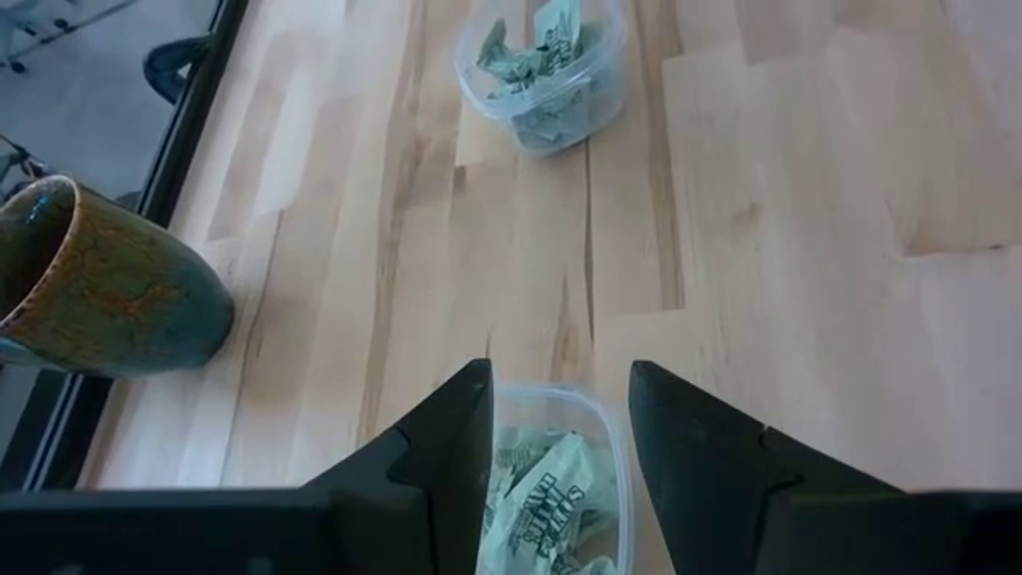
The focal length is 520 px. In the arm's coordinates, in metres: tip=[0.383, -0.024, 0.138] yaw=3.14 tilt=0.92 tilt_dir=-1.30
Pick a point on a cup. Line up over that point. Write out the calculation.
Cup: at (115, 301)
Spot straight below the gripper: (646, 484)
Error right in the image ~ -0.248 m
Error up in the image ~ 0.093 m
Image right, in the arm's axes = (cos(yaw), sin(yaw)) = (cos(3.14), sin(3.14)) = (-1.000, 0.002)
Image up, in the arm's axes = (-sin(yaw), cos(yaw)) = (-0.002, -1.000)
Move = error right * image right + error up * image up = -0.248 * (-1.000, 0.002) + 0.093 * (-0.002, -1.000) = (0.248, -0.093) m
Target = tip + move = (0.383, -0.024) + (0.248, -0.093) = (0.631, -0.117) m
Distance to move = sqrt(0.248**2 + (-0.093)**2) = 0.265 m
Lined up before moving (within 0.02 m)? 0.265 >= 0.02, so no
